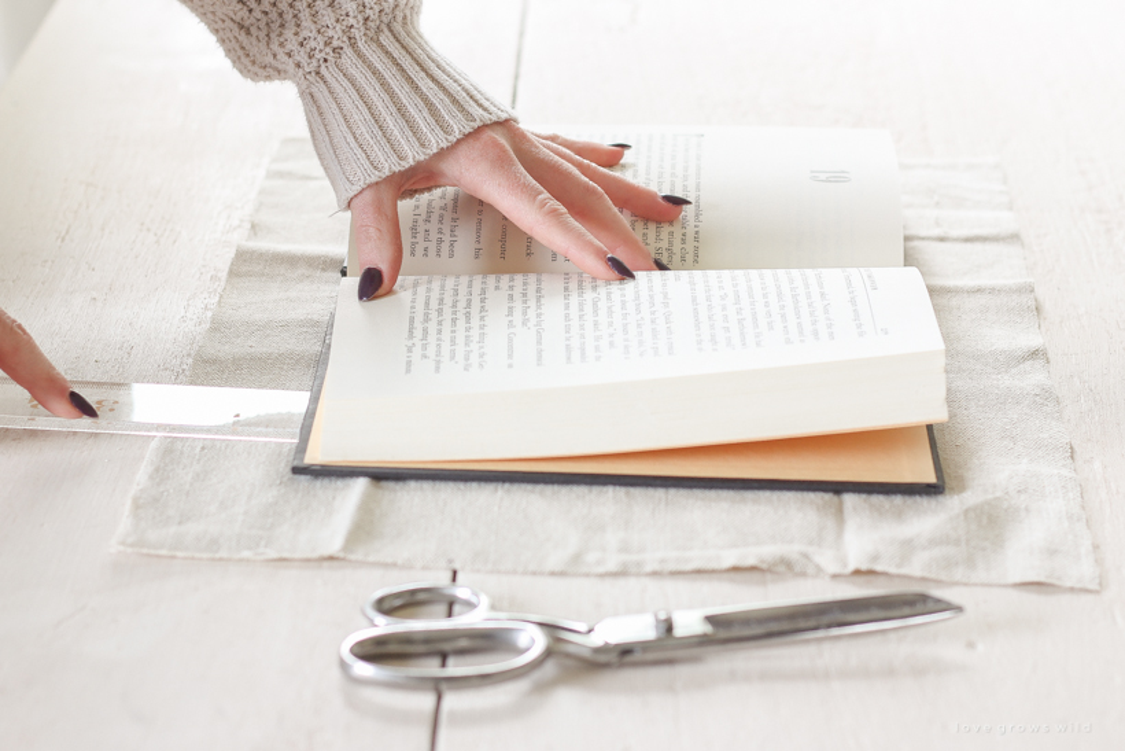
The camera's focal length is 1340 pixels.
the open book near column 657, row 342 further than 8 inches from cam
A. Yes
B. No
A.
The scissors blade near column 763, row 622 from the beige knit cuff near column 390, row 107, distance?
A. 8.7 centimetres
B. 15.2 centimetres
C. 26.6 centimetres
C.
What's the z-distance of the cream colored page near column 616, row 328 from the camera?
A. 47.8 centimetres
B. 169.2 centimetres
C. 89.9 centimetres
A.
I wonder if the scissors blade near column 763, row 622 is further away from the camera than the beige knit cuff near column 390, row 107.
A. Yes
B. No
B.
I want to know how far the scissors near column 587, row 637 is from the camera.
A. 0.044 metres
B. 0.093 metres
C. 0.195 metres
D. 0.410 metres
D.
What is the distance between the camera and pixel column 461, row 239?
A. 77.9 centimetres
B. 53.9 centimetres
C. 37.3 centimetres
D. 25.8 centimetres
B.
